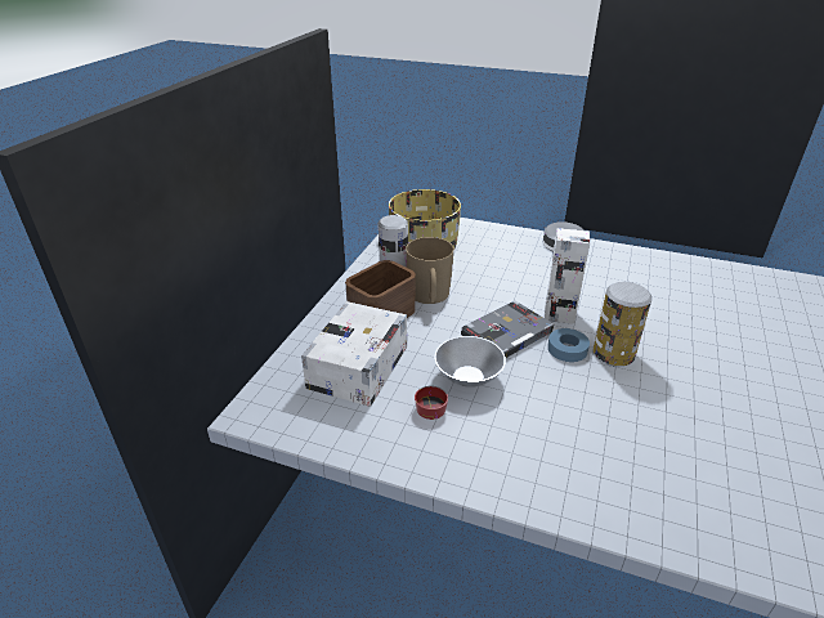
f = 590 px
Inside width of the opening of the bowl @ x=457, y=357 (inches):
4 in
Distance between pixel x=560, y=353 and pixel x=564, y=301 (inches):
4 in
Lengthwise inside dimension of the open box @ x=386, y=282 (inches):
4 in
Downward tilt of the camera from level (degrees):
35 deg
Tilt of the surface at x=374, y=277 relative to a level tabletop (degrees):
90 deg
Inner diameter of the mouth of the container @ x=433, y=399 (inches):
2 in
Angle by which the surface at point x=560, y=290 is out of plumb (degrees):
0 deg
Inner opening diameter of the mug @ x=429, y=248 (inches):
3 in
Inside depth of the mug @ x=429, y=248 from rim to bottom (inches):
3 in
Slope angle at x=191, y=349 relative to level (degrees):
90 deg
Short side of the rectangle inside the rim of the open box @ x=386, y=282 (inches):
3 in
